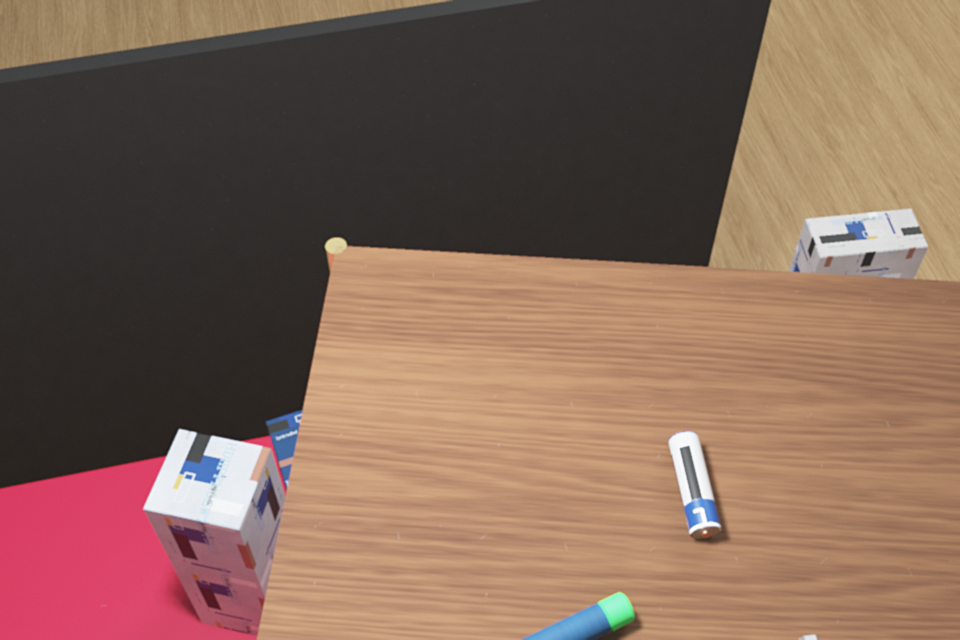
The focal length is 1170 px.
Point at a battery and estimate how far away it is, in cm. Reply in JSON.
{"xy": [694, 485], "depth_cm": 54.0}
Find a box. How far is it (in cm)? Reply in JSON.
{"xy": [219, 525], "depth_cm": 75.4}
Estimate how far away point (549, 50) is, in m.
1.20
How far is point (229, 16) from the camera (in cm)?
266.4
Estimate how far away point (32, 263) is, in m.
1.28
